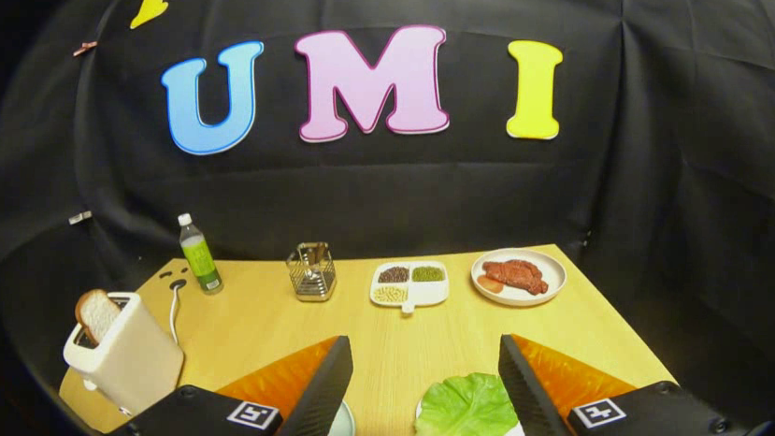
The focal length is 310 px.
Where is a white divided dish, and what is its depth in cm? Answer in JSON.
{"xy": [425, 291], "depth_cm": 60.5}
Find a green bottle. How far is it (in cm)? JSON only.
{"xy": [193, 242], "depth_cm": 53.2}
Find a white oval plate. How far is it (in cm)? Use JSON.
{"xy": [512, 296], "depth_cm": 58.0}
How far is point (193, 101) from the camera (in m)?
0.581
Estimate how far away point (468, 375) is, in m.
0.391
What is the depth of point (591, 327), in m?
0.469
